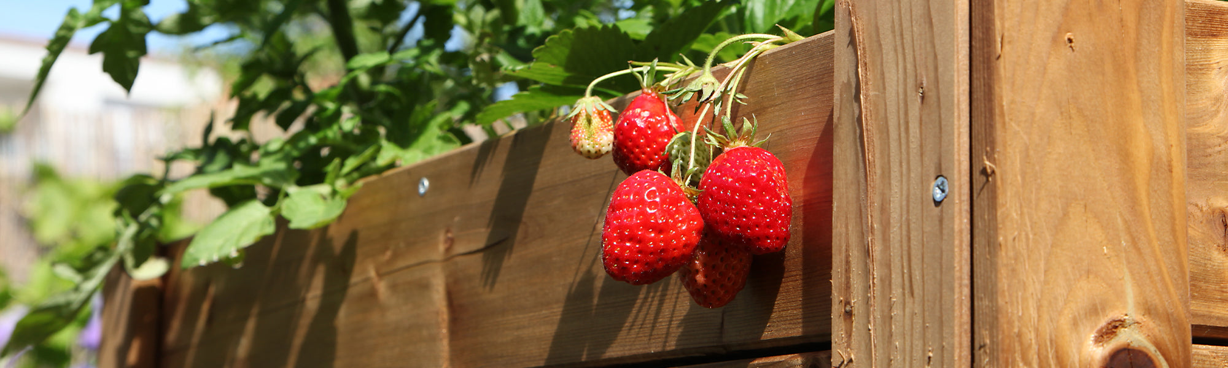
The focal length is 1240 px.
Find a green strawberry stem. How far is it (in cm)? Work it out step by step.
Location: (726, 83)
Endpoints: (686, 168), (759, 34)
Size in the image = √((759 - 686)² + (168 - 34)²) = 153 px
Real size ≈ 4.9 cm
Distance from the camera = focal length × real size / size in the image = 1240 × 4.9 / 153 = 39.7 cm
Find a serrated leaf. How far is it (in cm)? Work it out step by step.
Location: (582, 57)
Endpoints: (509, 71), (633, 53)
Size in the image = √((633 - 509)² + (71 - 53)²) = 125 px
Real size ≈ 4.6 cm
Distance from the camera = focal length × real size / size in the image = 1240 × 4.6 / 125 = 45.6 cm
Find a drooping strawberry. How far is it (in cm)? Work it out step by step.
Location: (745, 194)
Endpoints: (726, 120), (762, 253)
Size in the image = √((762 - 726)² + (253 - 120)²) = 138 px
Real size ≈ 4.0 cm
Distance from the camera = focal length × real size / size in the image = 1240 × 4.0 / 138 = 35.9 cm
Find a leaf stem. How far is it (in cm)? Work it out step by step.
Location: (624, 72)
Endpoints: (584, 89), (680, 67)
Size in the image = √((680 - 584)² + (89 - 67)²) = 98 px
Real size ≈ 3.4 cm
Distance from the camera = focal length × real size / size in the image = 1240 × 3.4 / 98 = 43.0 cm
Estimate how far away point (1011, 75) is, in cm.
31.9
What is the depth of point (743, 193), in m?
0.35
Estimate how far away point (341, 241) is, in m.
0.61
